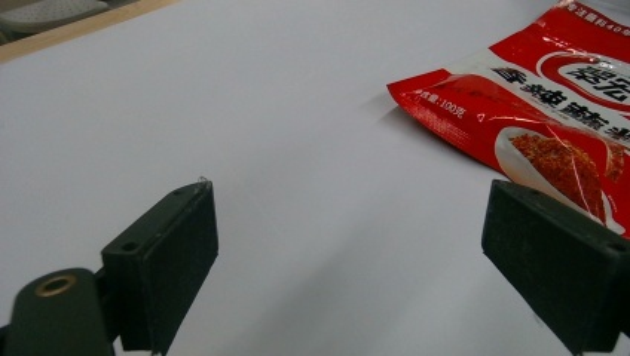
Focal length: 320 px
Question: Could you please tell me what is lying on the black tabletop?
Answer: The tabletop is white; a red packet is on it.

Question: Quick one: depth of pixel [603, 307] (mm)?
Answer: 63 millimeters

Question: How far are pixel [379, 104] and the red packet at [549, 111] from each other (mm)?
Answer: 107 millimeters

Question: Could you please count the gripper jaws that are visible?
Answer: Two gripper jaws.

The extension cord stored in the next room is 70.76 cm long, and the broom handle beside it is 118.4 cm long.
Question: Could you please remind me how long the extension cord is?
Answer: The extension cord is 70.76 cm long.

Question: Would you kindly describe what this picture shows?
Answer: A shiny red food packet with Chinese writing lies on a pale surface, with dark gripper jaws reaching in from both sides.

